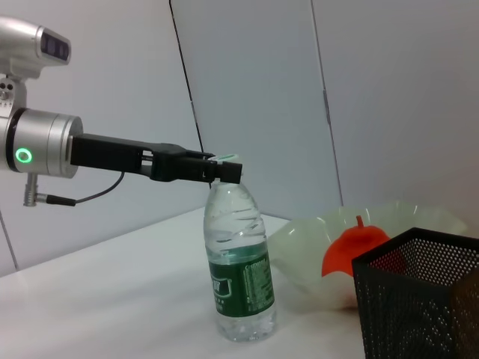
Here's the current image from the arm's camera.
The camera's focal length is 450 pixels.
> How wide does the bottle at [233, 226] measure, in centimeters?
5.7 cm
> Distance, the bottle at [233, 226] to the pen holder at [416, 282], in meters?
0.183 m
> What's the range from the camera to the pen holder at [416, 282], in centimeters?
27.0 cm
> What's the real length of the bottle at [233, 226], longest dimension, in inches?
6.0 in
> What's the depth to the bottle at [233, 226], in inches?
16.3 in
